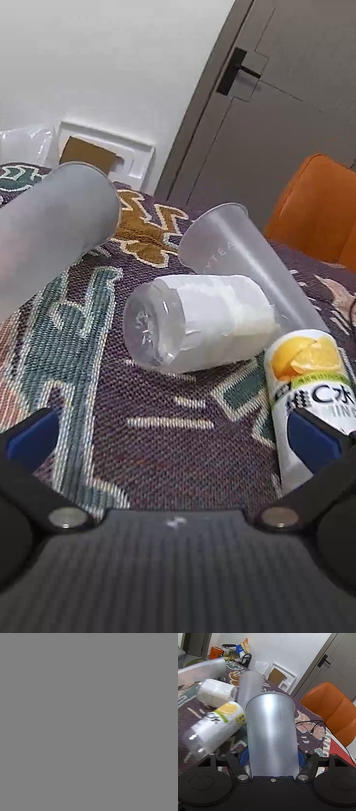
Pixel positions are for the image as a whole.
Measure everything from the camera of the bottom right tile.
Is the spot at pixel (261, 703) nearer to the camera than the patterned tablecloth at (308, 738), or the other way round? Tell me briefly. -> It looks like the spot at pixel (261, 703) is nearer.
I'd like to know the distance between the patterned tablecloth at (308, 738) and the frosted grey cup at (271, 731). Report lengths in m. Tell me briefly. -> Looks like 0.244 m.
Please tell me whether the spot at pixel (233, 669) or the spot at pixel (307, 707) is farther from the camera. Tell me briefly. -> The spot at pixel (307, 707) is farther.
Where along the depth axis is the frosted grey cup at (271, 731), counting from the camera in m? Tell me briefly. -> The frosted grey cup at (271, 731) sits about 0.107 m away.
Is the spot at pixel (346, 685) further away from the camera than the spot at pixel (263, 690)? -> Yep
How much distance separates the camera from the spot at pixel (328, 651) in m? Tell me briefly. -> It's roughly 0.971 m from the lens.
